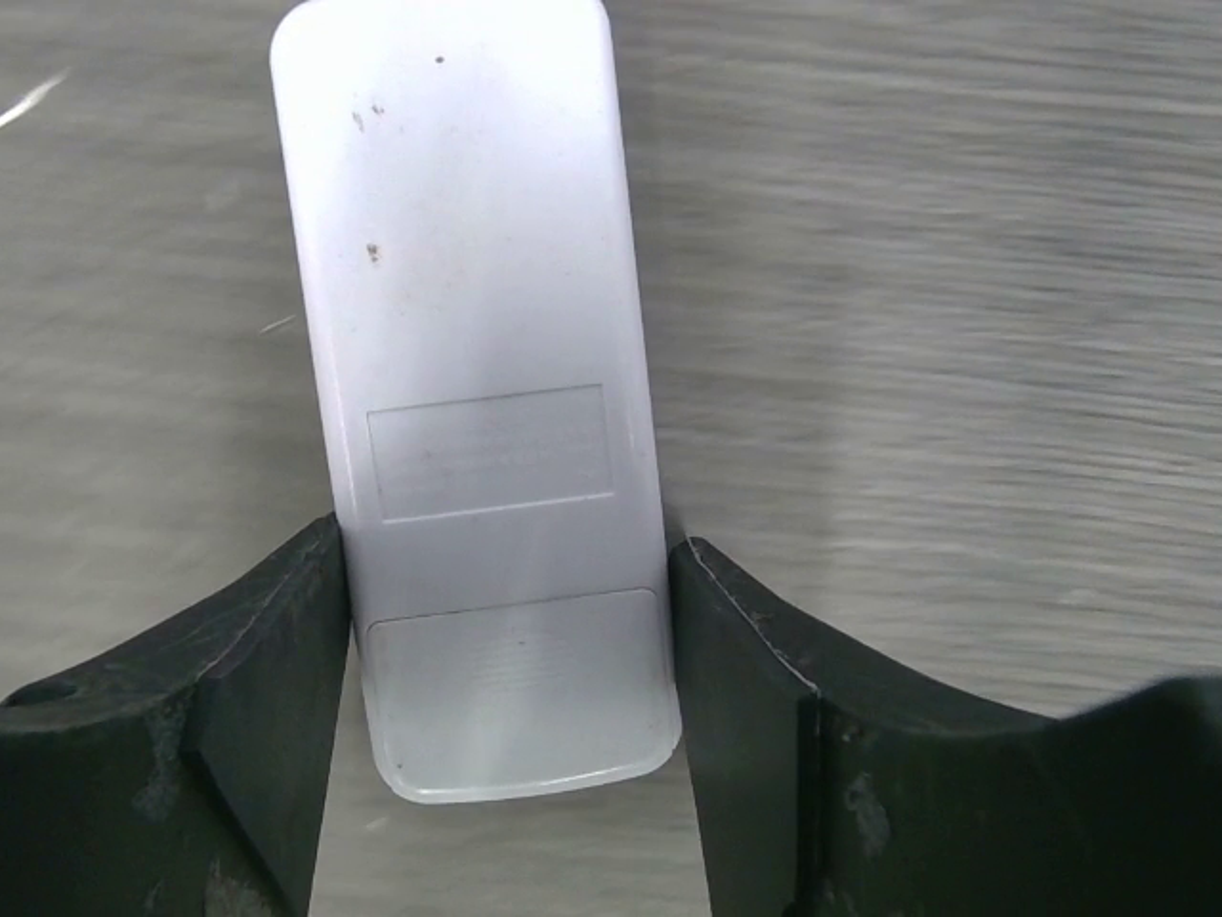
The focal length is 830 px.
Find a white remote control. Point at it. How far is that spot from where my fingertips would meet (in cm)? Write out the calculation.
Where the fingertips would meet: at (514, 555), depth ≈ 14.9 cm
White remote control: at (491, 363), depth ≈ 12.8 cm
Forward = object depth - fingertip depth = 12.8 - 14.9 = -2.1 cm
Right of the fingertips ≈ -0.3 cm
Down from the fingertips ≈ -3.2 cm
Total distance = sqrt(forward^2 + right^2 + down^2) = sqrt((-2.1)^2 + (-0.3)^2 + (-3.2)^2) = 3.8 cm
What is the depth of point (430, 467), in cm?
12.9
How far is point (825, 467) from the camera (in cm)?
15.2
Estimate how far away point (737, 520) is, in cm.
15.3
